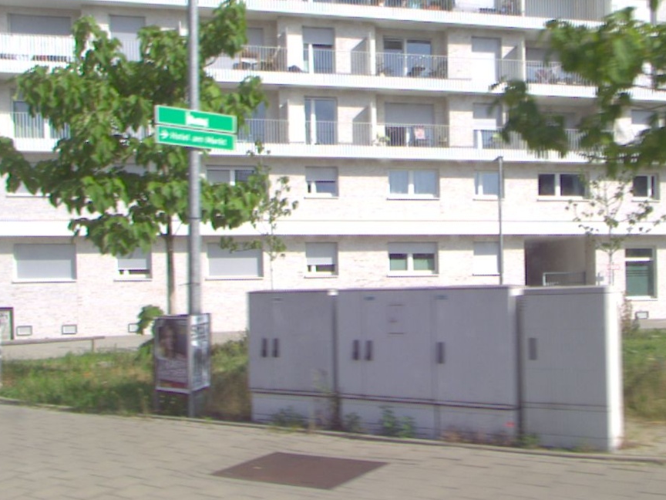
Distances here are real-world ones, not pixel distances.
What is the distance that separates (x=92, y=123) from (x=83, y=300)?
2057 centimetres

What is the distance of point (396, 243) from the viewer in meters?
32.6

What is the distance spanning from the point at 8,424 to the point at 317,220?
22.8m

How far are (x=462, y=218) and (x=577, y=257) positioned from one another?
7164 mm

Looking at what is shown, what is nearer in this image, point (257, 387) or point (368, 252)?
point (257, 387)

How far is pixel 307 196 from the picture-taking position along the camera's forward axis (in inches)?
1239

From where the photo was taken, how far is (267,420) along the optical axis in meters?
8.33

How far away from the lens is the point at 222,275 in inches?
1234

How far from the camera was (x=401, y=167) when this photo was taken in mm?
32224

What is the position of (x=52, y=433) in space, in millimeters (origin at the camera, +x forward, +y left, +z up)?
(8290, 3006, -1900)

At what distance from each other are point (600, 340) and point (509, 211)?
27.1 m

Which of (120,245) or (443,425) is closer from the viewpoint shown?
(443,425)

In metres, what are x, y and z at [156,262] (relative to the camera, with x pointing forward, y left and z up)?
(30.86, 6.95, -0.52)

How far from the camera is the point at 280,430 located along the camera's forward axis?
782cm

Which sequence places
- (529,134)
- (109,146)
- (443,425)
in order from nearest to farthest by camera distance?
(443,425), (529,134), (109,146)

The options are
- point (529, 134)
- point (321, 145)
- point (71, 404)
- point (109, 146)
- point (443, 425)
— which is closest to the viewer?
point (443, 425)

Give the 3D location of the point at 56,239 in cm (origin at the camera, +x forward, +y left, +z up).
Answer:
(3041, 1066, 33)

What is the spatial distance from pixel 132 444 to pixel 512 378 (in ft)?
12.4

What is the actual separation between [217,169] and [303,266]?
16.7 ft

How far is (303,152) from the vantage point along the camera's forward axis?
30.9 meters

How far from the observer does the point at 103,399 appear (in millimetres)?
9884

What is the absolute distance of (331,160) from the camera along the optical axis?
31634 millimetres
